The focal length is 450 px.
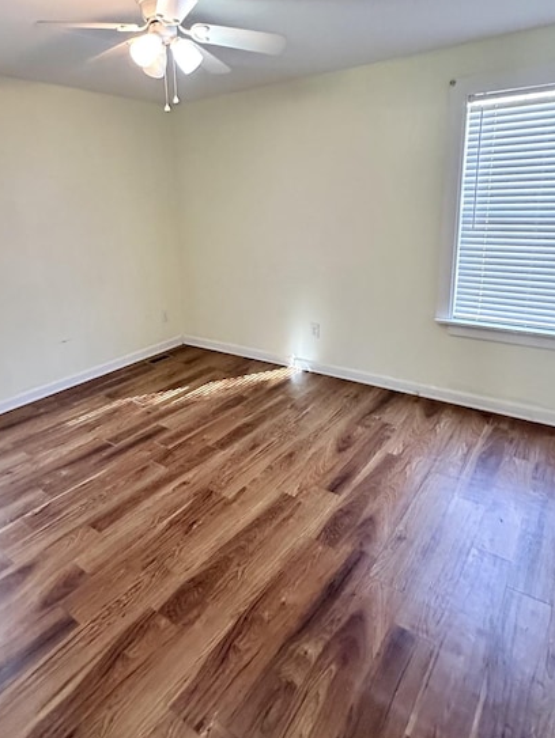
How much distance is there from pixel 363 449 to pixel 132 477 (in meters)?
1.31

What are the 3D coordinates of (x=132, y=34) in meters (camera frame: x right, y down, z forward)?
(-0.76, -1.77, 2.05)

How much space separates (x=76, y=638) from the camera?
1.61 metres

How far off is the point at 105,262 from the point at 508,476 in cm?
311

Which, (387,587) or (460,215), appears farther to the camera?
(460,215)

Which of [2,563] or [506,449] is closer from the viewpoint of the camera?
[2,563]

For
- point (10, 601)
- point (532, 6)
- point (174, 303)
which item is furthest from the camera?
point (174, 303)

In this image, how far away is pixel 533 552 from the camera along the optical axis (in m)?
2.12

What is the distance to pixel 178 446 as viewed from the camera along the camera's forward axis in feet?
9.02

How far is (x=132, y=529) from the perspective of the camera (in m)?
2.10

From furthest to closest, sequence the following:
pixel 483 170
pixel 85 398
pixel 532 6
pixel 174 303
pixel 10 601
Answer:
pixel 174 303
pixel 85 398
pixel 483 170
pixel 532 6
pixel 10 601

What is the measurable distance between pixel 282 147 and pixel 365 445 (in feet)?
7.44

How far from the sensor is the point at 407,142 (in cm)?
291

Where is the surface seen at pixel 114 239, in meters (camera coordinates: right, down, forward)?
(-1.39, -1.11, 3.56)

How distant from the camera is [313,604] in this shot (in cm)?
180

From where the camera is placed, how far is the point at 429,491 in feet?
8.01

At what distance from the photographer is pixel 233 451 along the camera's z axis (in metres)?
2.71

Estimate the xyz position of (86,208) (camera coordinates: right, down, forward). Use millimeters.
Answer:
(-1526, -1286, 3261)

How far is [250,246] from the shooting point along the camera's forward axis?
379 centimetres

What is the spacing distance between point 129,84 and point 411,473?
10.4 ft

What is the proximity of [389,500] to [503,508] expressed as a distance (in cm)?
51

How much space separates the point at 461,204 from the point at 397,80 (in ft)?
3.00
